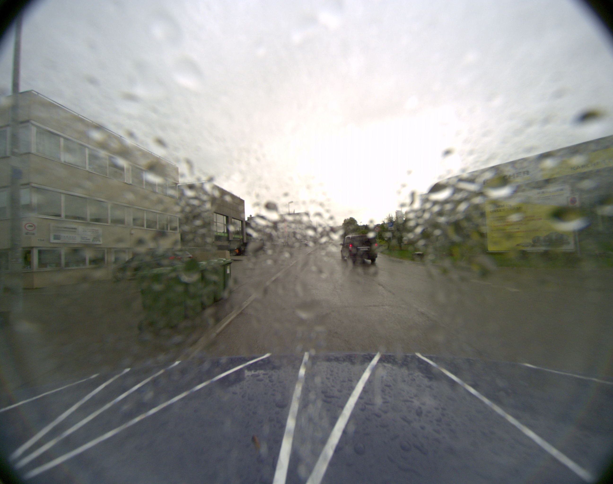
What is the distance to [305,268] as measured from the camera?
43.1 ft

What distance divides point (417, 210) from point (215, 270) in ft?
149

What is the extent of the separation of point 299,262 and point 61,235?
1404 cm

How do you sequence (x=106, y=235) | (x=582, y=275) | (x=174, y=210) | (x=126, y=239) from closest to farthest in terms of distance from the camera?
(x=582, y=275) < (x=106, y=235) < (x=126, y=239) < (x=174, y=210)

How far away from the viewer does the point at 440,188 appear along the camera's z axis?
1061 inches

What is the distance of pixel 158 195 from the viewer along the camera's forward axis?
18504 mm

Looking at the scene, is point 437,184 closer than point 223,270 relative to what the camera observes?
No

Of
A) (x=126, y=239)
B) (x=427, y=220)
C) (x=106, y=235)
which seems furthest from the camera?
(x=427, y=220)

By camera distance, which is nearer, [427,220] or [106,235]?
[106,235]

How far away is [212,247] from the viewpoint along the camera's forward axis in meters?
25.8

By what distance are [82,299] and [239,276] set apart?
5.35 meters

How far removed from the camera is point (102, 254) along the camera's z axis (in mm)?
14256

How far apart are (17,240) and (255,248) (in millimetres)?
17081

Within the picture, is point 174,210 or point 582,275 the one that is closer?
point 582,275

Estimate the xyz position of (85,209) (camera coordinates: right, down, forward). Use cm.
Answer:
(-1675, -263, 1624)

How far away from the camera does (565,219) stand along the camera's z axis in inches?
463

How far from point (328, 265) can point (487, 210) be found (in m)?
11.1

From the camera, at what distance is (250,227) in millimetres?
46034

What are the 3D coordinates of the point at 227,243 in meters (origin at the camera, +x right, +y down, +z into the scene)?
(-10.93, -0.07, 29.42)

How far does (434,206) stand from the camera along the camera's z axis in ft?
97.4

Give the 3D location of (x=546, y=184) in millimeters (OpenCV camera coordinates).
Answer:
(21845, -5497, 19705)

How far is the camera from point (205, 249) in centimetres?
2416

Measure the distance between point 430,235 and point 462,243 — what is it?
432 cm
